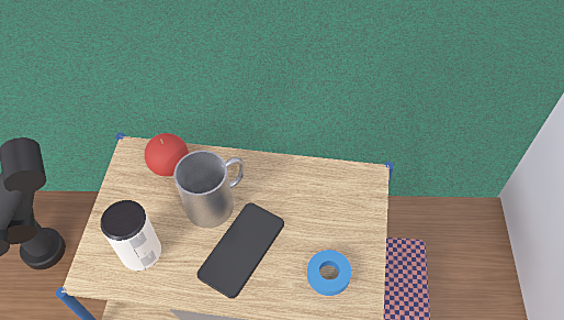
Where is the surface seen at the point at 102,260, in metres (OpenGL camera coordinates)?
(-0.292, -0.163, -0.885)

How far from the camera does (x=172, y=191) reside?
0.954 meters

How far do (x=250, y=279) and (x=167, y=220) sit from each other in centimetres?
18.0

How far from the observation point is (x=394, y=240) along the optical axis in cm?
133.5

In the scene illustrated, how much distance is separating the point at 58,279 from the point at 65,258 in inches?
2.09

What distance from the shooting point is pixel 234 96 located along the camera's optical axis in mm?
2493

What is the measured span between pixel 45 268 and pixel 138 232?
25.79 inches

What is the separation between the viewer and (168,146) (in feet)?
3.025

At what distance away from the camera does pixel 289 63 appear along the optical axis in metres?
2.601

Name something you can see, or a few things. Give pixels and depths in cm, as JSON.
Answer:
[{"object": "phone", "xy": [240, 250], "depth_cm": 88.2}, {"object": "mug", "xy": [205, 178], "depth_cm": 93.1}, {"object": "can", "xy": [131, 234], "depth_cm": 77.6}]

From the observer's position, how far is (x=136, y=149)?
1005 mm

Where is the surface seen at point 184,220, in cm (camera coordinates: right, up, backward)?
(-16.5, -10.2, -92.2)

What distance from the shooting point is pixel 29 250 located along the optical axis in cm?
126.1

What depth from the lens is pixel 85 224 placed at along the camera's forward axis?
1374 mm
